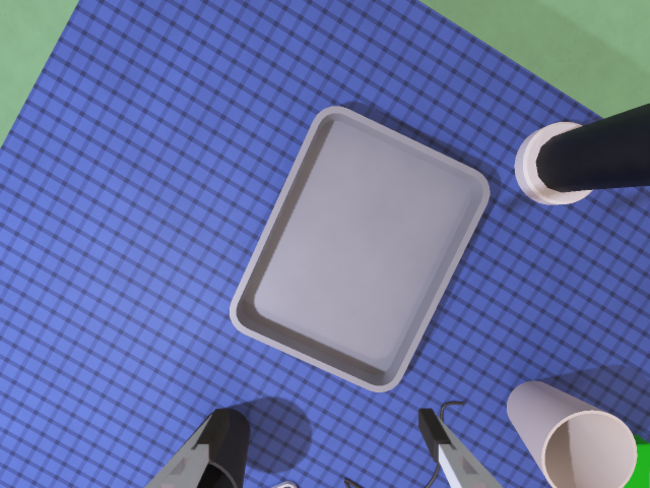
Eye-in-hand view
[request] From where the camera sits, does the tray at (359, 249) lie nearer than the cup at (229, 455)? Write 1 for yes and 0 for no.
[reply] 0
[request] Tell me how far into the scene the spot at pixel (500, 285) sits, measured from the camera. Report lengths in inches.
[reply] Approximately 16.6 in.
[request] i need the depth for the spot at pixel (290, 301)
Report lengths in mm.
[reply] I'd say 418 mm.
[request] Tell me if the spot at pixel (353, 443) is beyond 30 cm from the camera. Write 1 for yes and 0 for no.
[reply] 1
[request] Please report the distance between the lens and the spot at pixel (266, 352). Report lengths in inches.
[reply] That's 16.7 in.
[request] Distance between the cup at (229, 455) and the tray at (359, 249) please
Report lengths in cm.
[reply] About 24.7 cm apart.
